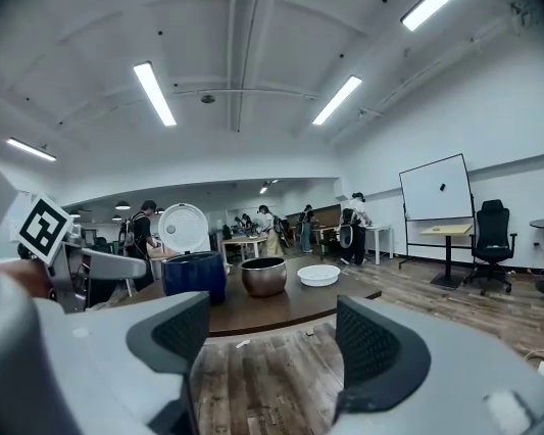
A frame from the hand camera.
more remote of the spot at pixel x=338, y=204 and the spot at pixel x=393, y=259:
The spot at pixel x=338, y=204
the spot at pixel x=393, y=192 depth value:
2.69 m
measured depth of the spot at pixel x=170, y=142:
2.99 m
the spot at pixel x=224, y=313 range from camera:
0.51 m
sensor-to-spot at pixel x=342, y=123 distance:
3.21 m
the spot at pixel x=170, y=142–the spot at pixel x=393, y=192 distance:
5.01 m
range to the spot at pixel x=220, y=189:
5.26 m
